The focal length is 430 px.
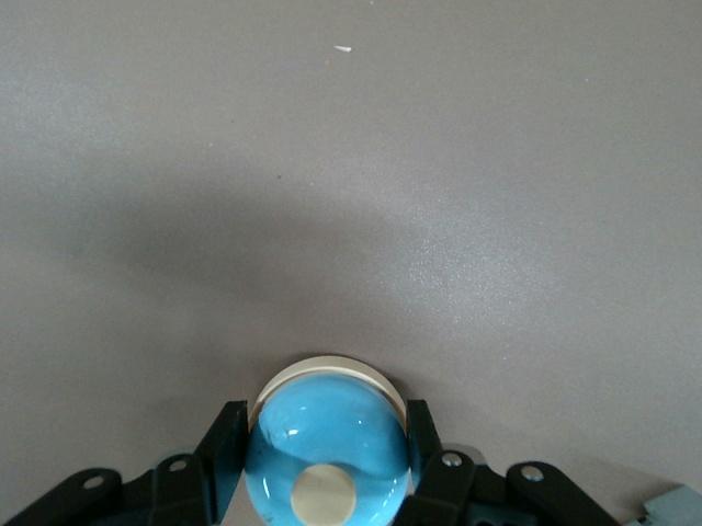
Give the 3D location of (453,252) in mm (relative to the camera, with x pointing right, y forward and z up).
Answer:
(39, 168, 5)

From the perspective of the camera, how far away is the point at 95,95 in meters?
0.162

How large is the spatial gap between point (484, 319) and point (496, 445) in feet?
0.172

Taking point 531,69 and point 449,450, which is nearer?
point 449,450

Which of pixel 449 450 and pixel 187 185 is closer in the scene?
pixel 449 450

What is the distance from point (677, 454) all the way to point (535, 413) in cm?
6.3

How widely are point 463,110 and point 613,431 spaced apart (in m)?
0.145

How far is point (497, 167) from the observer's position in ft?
0.549

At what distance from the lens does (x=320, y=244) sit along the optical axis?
0.167m

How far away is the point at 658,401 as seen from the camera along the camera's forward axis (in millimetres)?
173

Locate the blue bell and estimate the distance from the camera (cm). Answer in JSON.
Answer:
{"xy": [326, 458], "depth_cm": 13.0}

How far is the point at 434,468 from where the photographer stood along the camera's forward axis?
10.9cm

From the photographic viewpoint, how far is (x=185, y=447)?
168 mm

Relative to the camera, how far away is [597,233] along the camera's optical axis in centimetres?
16.9

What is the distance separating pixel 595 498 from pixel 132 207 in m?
0.221

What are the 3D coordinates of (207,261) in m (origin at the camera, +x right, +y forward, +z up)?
(-0.057, 0.166, 0.001)

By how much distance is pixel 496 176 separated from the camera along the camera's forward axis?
167mm
